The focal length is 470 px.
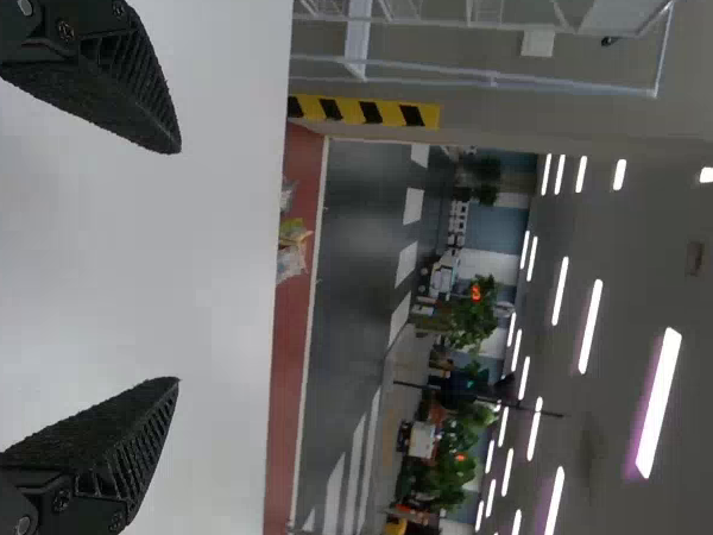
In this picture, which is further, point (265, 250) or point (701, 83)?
point (701, 83)

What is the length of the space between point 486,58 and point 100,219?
1.957 m

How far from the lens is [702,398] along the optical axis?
308.8cm

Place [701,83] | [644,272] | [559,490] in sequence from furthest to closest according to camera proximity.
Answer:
1. [559,490]
2. [644,272]
3. [701,83]

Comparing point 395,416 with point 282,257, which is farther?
point 395,416

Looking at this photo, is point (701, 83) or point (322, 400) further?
point (322, 400)

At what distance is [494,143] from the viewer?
235.6 centimetres

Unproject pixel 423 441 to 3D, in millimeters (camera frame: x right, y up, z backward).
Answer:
(1240, -3217, -8606)

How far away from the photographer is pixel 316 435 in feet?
12.767

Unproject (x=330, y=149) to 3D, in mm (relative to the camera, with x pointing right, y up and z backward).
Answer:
(-176, 820, -3231)

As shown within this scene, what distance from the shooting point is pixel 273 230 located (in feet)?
1.753

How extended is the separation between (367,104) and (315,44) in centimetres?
35.1

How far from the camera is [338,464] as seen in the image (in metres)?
4.714

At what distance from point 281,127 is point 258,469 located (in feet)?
1.358

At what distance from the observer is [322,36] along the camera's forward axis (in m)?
2.046

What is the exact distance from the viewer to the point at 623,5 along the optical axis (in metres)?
1.260

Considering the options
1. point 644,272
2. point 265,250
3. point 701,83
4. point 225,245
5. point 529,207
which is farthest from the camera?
point 529,207

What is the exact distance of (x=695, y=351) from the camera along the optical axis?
328.4 cm

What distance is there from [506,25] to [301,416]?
2854 millimetres

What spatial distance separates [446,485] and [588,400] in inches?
196.20

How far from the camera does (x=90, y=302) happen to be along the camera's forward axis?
29.3 centimetres

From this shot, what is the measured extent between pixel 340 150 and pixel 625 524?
12.760ft

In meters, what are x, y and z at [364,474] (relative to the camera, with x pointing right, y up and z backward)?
(0.103, -2.745, -6.169)
